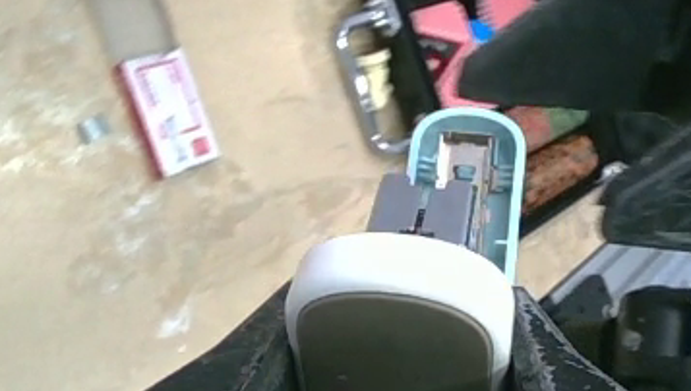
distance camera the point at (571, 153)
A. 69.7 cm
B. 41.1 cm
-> A
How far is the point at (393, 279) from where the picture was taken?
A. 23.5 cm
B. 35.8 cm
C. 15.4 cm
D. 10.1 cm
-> D
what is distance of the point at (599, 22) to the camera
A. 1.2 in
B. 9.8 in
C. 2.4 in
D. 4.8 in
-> B
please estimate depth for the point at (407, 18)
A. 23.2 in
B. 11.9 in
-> A
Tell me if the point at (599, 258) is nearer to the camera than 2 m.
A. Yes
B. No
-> A
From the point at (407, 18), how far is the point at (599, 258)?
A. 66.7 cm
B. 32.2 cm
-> B
